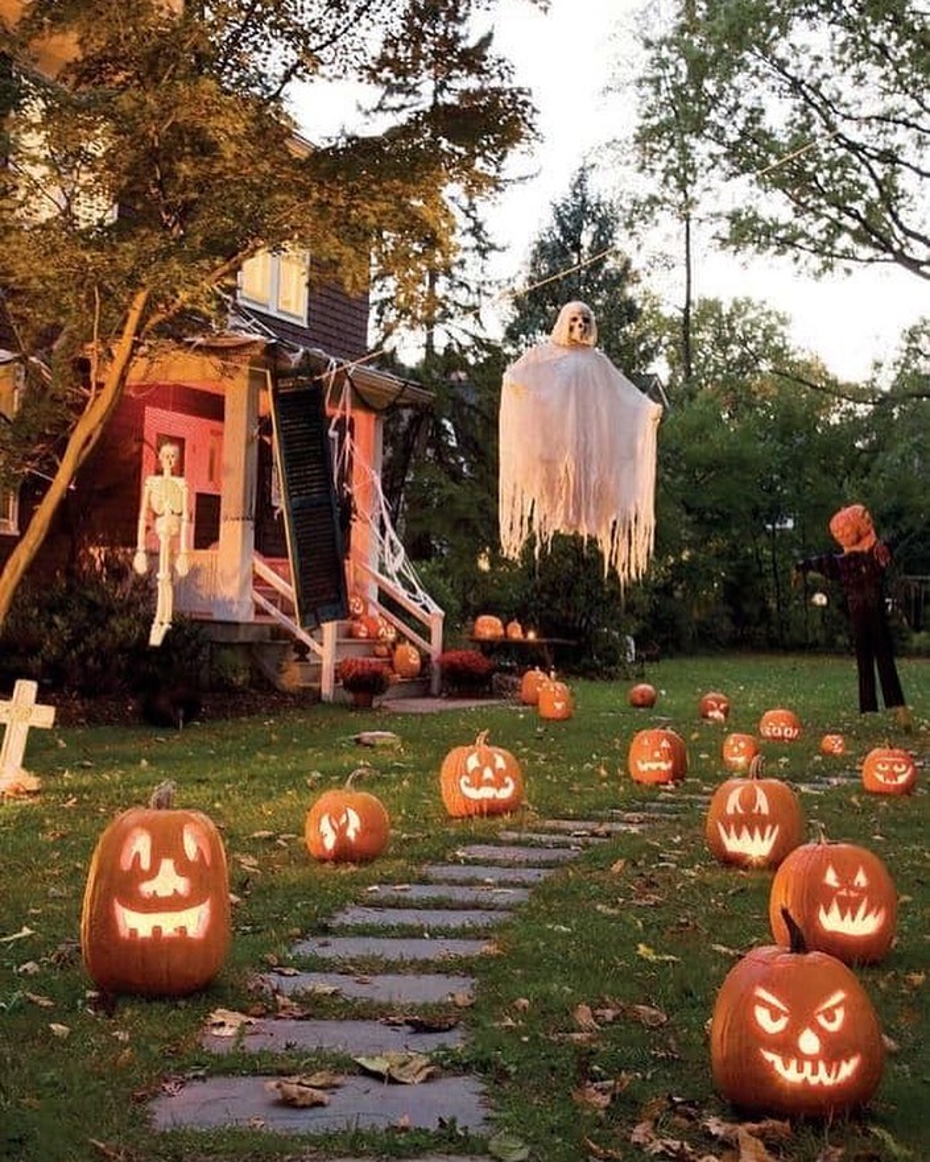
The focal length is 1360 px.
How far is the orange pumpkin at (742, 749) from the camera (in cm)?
979.7
